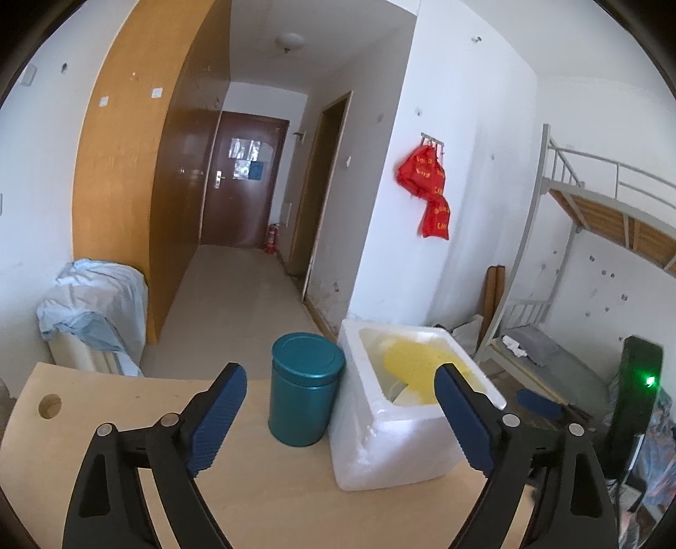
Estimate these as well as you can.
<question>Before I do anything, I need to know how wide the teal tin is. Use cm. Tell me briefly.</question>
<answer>7.9 cm wide.</answer>
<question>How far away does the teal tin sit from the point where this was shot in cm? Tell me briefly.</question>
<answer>That's 27.0 cm.</answer>
